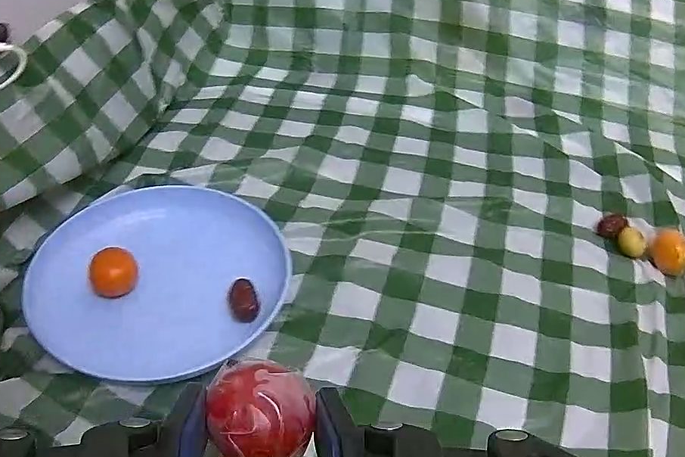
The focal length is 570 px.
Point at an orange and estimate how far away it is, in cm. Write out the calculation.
Position in the image: (113, 267)
Opposite edges: (113, 247), (113, 297)
Size in pixels = 297 - 247 = 50 px
True size ≈ 3.8 cm
Distance = focal length · true size / size in pixels = 570 · 3.8 / 50 = 43.3 cm
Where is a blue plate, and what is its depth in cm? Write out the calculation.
Position in the image: (193, 240)
Opposite edges: (23, 284), (287, 284)
Size in pixels = 287 - 23 = 264 px
True size ≈ 19.8 cm
Distance = focal length · true size / size in pixels = 570 · 19.8 / 264 = 42.8 cm
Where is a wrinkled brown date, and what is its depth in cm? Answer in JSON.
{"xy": [243, 301], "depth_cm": 39.7}
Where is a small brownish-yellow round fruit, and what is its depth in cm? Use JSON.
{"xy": [630, 240], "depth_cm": 42.2}
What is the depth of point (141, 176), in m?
0.508
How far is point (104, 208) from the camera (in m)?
0.467
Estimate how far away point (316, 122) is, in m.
0.591
